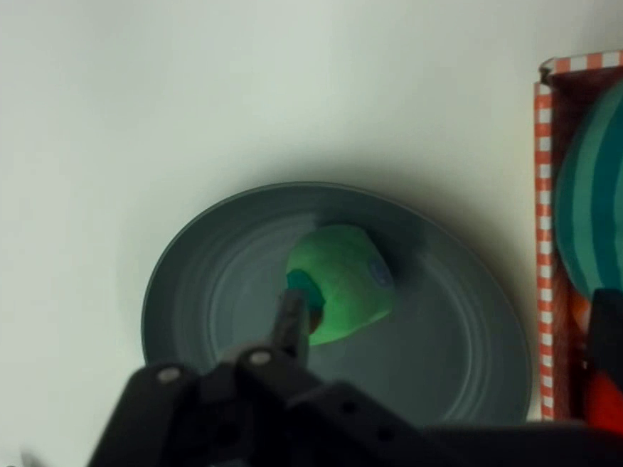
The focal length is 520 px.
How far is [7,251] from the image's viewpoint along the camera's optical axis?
419 mm

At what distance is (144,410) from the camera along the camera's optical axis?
9.9cm

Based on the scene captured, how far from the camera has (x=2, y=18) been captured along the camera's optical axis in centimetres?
35.1

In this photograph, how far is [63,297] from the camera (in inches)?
16.56

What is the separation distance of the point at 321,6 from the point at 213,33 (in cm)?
6.8

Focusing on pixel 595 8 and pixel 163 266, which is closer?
pixel 595 8

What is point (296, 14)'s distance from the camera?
302 mm

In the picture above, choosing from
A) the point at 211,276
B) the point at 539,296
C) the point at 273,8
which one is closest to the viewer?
the point at 539,296

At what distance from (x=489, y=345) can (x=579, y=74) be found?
0.598 ft

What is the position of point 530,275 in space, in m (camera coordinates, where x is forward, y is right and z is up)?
(0.315, 0.136, -0.026)

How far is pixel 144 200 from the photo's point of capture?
37.1 cm

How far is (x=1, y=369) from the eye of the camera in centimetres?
46.8

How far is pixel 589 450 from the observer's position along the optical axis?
86mm

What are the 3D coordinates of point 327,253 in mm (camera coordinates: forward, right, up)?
(277, 9, -11)

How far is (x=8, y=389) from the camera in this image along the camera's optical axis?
47.5 centimetres

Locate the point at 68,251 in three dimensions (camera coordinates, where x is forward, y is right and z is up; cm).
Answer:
(40.4, -18.1, -1.4)

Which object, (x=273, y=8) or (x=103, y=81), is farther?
(x=103, y=81)

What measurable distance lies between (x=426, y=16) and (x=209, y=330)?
25.4 centimetres

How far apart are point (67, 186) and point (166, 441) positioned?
1.098ft

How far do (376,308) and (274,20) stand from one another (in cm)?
17.6

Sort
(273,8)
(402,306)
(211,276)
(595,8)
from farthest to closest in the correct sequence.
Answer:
(211,276)
(402,306)
(273,8)
(595,8)

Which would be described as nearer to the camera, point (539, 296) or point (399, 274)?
point (539, 296)

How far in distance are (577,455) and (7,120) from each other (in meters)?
0.40
